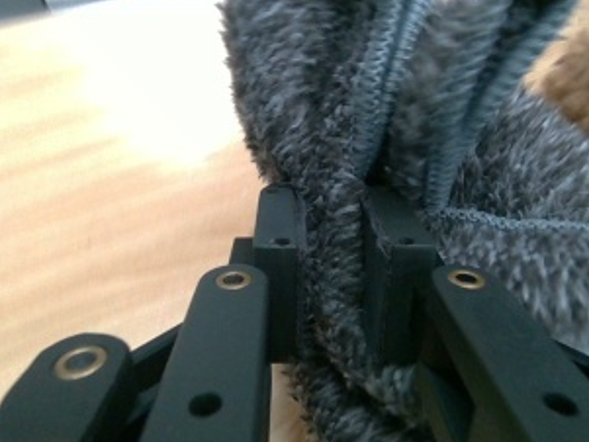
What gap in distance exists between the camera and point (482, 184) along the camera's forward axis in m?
0.132

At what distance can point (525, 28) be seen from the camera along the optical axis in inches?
3.57

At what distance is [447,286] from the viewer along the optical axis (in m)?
0.073

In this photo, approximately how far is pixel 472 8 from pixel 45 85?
1.021ft

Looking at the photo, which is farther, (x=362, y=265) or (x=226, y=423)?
(x=362, y=265)

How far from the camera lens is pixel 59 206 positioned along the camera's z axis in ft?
0.804

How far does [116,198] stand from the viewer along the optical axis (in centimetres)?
25.0

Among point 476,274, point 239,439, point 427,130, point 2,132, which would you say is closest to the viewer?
point 239,439

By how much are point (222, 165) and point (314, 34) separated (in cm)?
17.0

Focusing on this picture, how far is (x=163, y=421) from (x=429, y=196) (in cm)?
8.7

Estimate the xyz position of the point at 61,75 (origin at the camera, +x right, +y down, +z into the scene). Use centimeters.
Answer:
(-17.1, -10.7, 31.2)

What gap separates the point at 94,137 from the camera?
277 millimetres

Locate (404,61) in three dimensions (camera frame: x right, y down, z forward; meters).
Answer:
(0.025, -0.037, 0.098)

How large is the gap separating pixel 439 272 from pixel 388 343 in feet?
0.064

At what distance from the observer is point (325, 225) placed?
10.4 centimetres

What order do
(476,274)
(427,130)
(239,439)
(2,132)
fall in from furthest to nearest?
(2,132), (427,130), (476,274), (239,439)

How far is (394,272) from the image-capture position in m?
0.082

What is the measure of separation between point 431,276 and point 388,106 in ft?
0.147

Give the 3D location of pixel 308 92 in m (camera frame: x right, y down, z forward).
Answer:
(0.004, -0.033, 0.109)

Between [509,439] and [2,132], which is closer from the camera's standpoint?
[509,439]

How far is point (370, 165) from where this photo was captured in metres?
0.108

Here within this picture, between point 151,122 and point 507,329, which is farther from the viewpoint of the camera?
point 151,122
